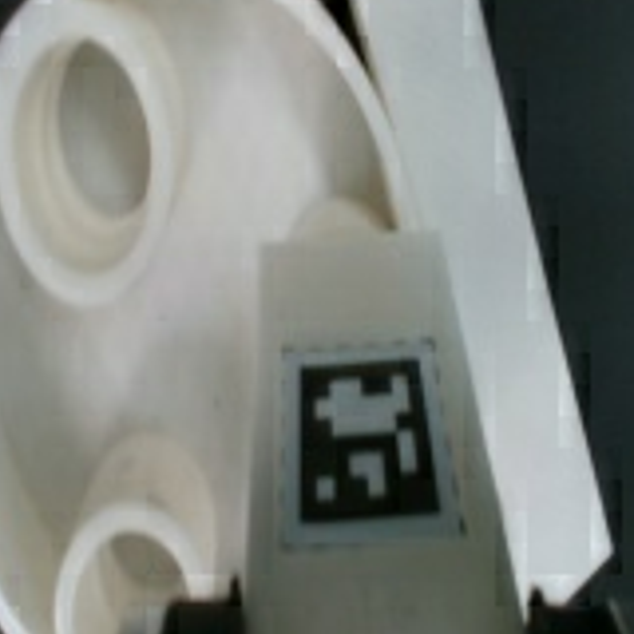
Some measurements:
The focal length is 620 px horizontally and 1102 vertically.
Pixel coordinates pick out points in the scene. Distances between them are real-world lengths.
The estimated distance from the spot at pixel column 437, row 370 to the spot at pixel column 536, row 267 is 5.4 cm.
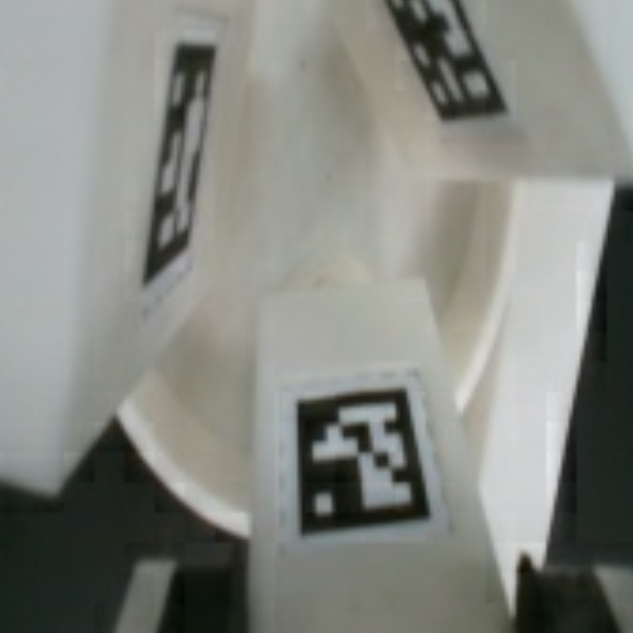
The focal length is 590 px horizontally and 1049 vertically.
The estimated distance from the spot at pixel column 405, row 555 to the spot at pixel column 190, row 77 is 4.8 cm.
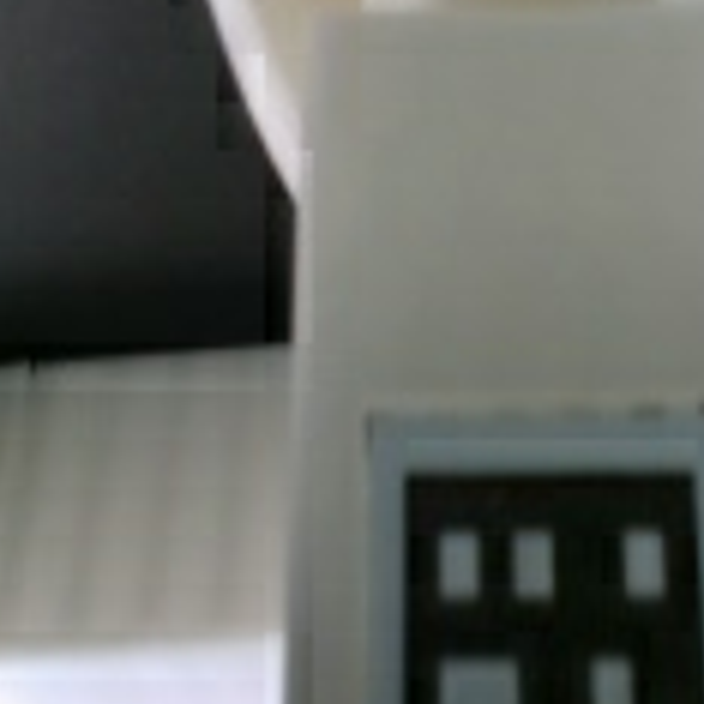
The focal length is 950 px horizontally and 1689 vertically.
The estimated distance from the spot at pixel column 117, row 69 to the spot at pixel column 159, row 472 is 3.3 cm.
